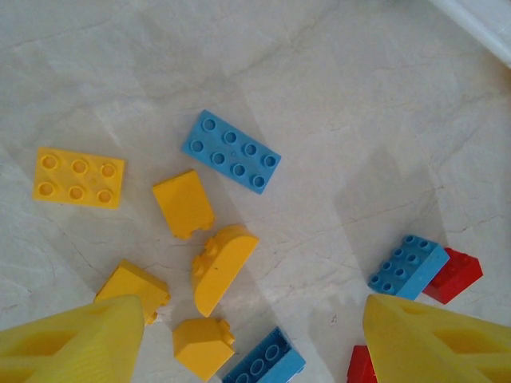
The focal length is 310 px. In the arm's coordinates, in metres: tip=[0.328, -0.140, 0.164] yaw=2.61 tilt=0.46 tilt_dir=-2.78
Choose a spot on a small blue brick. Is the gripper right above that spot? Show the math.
Small blue brick: at (215, 143)
Going straight down, the gripper lands at: (195, 226)
Offset right in the picture ≈ 0.013 m
Offset up in the picture ≈ 0.056 m
Picture right, in the arm's axes = (cos(yaw), sin(yaw)) = (cos(2.61), sin(2.61)) = (-0.862, 0.507)
Picture up, in the arm's axes = (-sin(yaw), cos(yaw)) = (-0.507, -0.862)
Move = offset right × picture right + offset up × picture up = 0.013 × (-0.862, 0.507) + 0.056 × (-0.507, -0.862) = (-0.040, -0.042) m
Target = tip + move = (0.328, -0.140) + (-0.040, -0.042) = (0.288, -0.182) m
Length of the move = √((-0.040)² + (-0.042)²) = 0.058 m
Lined up (within 0.02 m)? 0.058 ≥ 0.02, so no
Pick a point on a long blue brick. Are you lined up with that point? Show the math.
Long blue brick: at (274, 362)
Going straight down, the gripper lands at: (195, 226)
Offset right in the picture ≈ 0.057 m
Offset up in the picture ≈ -0.110 m
Picture right, in the arm's axes = (cos(yaw), sin(yaw)) = (cos(2.61), sin(2.61)) = (-0.862, 0.507)
Picture up, in the arm's axes = (-sin(yaw), cos(yaw)) = (-0.507, -0.862)
Move = offset right × picture right + offset up × picture up = 0.057 × (-0.862, 0.507) + (-0.110) × (-0.507, -0.862) = (0.007, 0.124) m
Target = tip + move = (0.328, -0.140) + (0.007, 0.124) = (0.335, -0.016) m
Length of the move = √(0.007² + 0.124²) = 0.124 m
Lined up (within 0.02 m)? 0.124 ≥ 0.02, so no
